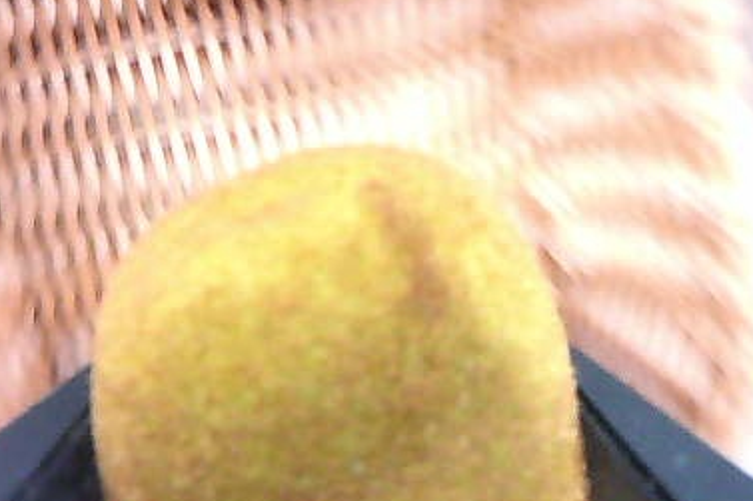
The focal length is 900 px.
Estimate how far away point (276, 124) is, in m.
0.231
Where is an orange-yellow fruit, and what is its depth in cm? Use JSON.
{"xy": [334, 396], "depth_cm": 8.3}
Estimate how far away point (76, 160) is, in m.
0.228
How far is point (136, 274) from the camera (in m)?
0.092
